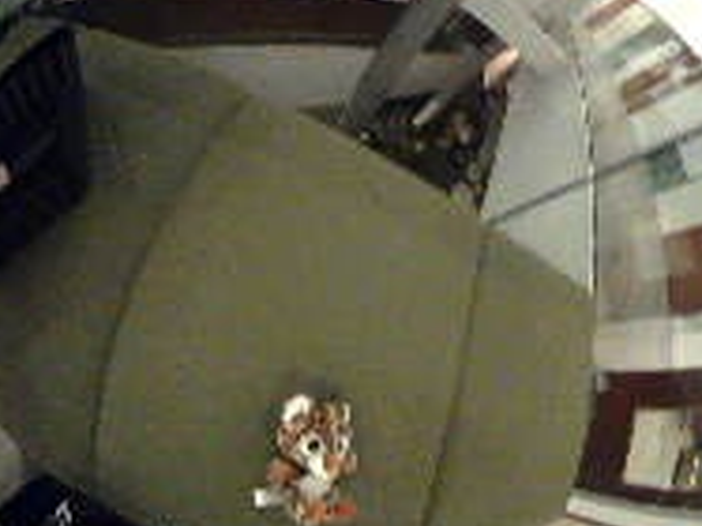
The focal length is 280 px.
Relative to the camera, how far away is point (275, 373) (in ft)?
1.294

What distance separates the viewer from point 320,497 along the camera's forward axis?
31.1 centimetres

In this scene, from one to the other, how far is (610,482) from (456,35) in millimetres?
6573

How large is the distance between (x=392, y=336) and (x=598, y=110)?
395.3 centimetres

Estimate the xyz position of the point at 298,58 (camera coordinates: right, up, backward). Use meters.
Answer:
(-0.984, 3.160, -3.898)

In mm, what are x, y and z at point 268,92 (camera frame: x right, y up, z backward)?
(-1440, 2686, -4151)

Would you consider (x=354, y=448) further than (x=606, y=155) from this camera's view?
No

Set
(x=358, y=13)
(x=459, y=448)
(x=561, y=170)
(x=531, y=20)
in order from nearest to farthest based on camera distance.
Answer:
(x=459, y=448) → (x=561, y=170) → (x=531, y=20) → (x=358, y=13)

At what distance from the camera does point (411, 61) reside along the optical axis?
13.792ft

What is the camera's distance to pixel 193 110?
43.9 cm

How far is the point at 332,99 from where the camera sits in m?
4.785

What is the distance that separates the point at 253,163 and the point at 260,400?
36.2 cm

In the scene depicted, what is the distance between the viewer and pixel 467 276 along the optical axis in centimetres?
54.7

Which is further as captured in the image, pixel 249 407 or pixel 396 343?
pixel 396 343

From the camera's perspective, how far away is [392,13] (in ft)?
12.506

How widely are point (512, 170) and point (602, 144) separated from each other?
4.345 ft

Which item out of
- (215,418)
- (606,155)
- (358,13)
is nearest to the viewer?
(215,418)

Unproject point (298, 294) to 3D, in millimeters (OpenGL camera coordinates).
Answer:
(-81, -47, -433)

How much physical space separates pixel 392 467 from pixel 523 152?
13.188ft

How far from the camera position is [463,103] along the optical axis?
18.183 feet

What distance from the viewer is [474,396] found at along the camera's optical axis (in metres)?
0.486

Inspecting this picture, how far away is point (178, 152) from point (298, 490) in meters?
0.514

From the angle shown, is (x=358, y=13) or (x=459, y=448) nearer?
(x=459, y=448)
